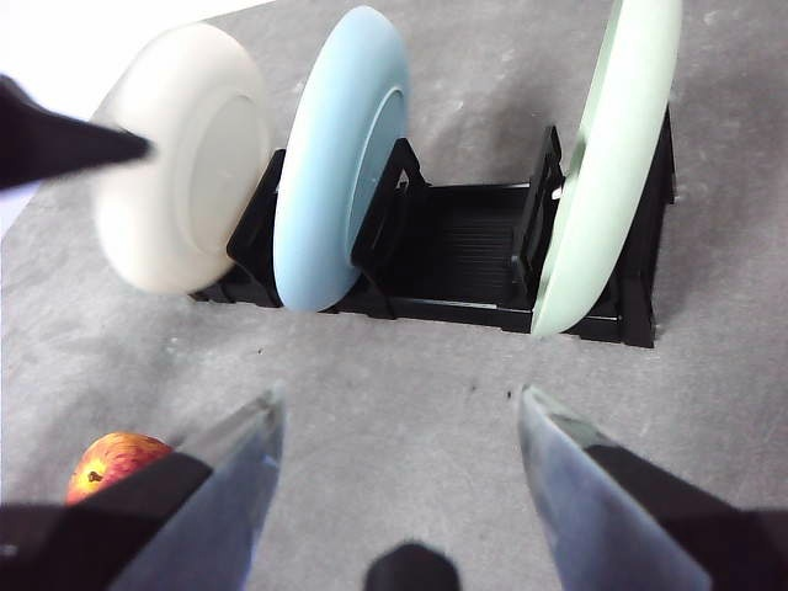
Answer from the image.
Say the depth of the blue plate at <351, 116>. Give it in centimeters. No need to be exact. Tell me briefly.
About 29 centimeters from the camera.
The apple at <113, 456> relative to the end effector axis, up/down, as seen from the wrist camera in centimeters? No need to be exact. Tell me briefly.
16 centimeters down.
What forward advance puts the fingertips level with the apple at <113, 456> in centimeters? No need to be exact. Tell me briefly.
Approximately 19 centimeters.
How much do I need to move up or down, in my own frame, to center the gripper on the blue plate at <351, 116> in centimeters? No need to be exact. Tell me briefly.
Nudge it 5 centimeters up.
Does the blue plate at <351, 116> lie on the left-hand or right-hand side of the gripper? Tell me briefly.
Looks like left.
